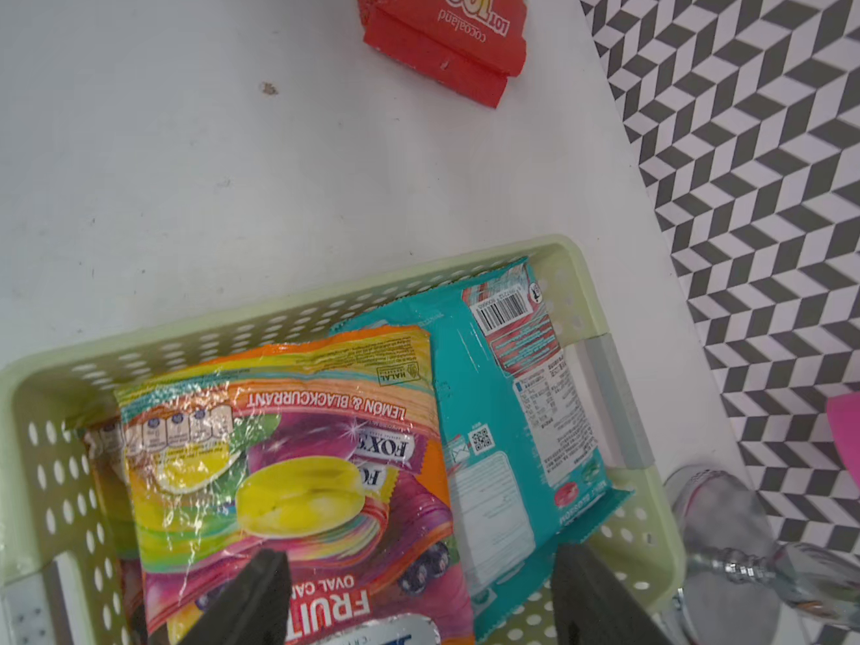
Input: how far till the fingertips are even with the pale green basket located at (51, 540)
In centimetres, please.
Output: Looks like 4.0 centimetres.
Input: Relative to the gripper, how far over to the left or right is the pale green basket located at (51, 540), in centimetres?
Output: Approximately 12.7 centimetres left.
Input: So is the teal candy bag located at (528, 480) left of the fingers, or right of them?
Output: Right, as far as I can tell.
Input: How far ahead along the tool axis is the teal candy bag located at (528, 480) from the TCP, in centimetres?
Output: The teal candy bag located at (528, 480) is 12.4 centimetres ahead.
